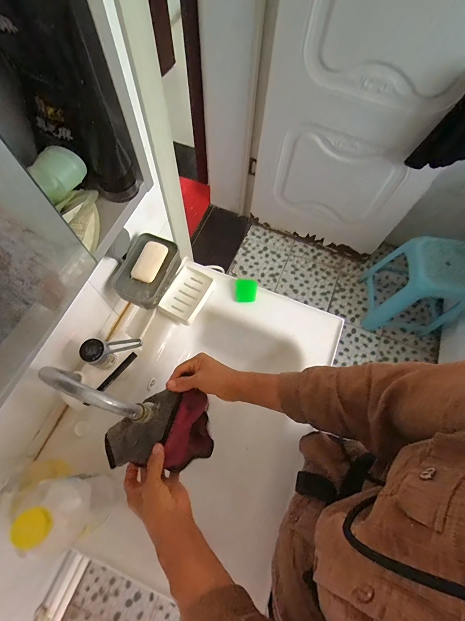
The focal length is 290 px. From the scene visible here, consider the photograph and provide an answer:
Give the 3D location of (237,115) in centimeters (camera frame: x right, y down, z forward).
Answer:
(2.3, -90.1, 134.4)

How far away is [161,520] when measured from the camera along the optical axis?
1.299 feet

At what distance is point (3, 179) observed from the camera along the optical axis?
0.17 m

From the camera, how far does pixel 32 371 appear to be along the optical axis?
44.3 cm

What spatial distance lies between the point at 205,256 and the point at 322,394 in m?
1.65

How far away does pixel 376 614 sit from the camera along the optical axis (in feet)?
0.69

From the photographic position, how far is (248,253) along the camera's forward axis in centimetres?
166.1

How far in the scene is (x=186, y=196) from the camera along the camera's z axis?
6.638 feet

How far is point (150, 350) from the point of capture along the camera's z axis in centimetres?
64.9

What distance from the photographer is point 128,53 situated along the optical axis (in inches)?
15.78

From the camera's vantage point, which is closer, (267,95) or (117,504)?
(117,504)

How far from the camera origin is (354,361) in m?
1.46

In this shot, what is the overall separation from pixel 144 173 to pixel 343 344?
54.11 inches

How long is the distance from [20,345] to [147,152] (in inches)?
17.08

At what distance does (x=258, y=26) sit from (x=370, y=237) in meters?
1.02

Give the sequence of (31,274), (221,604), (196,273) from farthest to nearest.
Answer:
(196,273) > (221,604) > (31,274)

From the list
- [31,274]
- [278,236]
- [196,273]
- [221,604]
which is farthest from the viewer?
[278,236]

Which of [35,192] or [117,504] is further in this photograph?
[117,504]

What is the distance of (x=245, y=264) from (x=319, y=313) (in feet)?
3.40

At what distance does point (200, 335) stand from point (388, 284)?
1.33 m

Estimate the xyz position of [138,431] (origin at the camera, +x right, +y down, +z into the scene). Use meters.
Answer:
(-0.146, 0.189, 0.454)

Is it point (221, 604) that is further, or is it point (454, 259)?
point (454, 259)

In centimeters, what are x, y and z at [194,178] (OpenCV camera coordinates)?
(-26.8, -92.9, 205.1)
